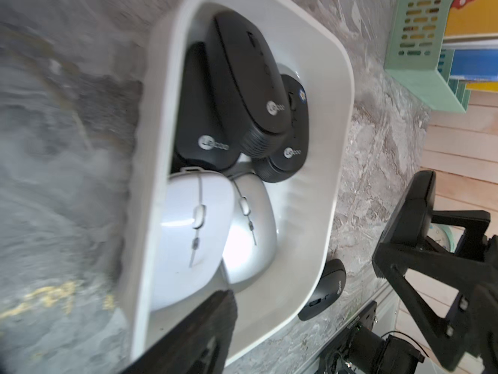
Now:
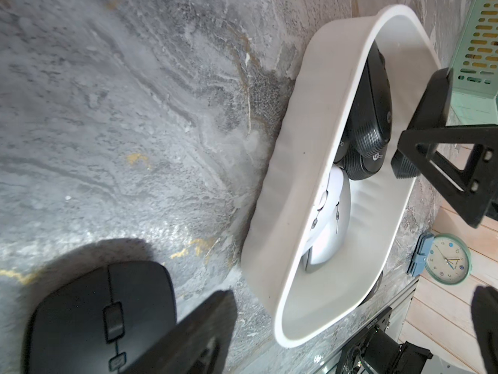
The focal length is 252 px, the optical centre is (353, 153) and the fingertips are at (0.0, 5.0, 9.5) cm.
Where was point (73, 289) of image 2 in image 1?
out of view
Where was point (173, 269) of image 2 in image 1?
[10, 330]
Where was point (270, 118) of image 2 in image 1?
[122, 132]
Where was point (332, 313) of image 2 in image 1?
[254, 336]
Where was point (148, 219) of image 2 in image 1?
out of view
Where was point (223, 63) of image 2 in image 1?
[10, 75]
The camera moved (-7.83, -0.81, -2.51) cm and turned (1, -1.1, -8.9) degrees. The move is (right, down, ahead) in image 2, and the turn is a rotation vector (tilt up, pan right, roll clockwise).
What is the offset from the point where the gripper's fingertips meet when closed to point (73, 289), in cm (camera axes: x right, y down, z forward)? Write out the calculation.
In image 1: out of view, so can't triangulate
Depth: about 11.6 cm
Right of the camera: about -12.9 cm
Down from the camera: about 5.8 cm
Offset = (right, down, depth) - fingertips = (-12.9, 5.8, 11.6) - (0.0, 5.0, 9.5) = (-12.9, 0.8, 2.1) cm
Would the fingertips close on that exact spot? no
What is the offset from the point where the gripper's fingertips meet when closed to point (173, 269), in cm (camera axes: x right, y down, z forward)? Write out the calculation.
In image 1: (10, 330)
Lens distortion: small
Without the rotation = (10, 330) rotated by (-1, 1.1, 8.9) degrees = (-3, 278)
Shift in x = -3 - 173 = -176 px
Pixels from centre = -3 - 353 = -356 px
Depth = (focal length * move right - pixels from centre * move ahead) / shift = (252 * (-7.83) - (-356) * (-2.51)) / (-176) = (-1973.16 - 893.56) / (-176) = -2866.72 / (-176) = 16.3 cm
Right of the camera: about -11.7 cm
Down from the camera: about 7.0 cm
Offset = (right, down, depth) - fingertips = (-11.7, 7.0, 16.3) - (0.0, 5.0, 9.5) = (-11.7, 2.0, 6.8) cm
Would the fingertips close on that exact spot? no
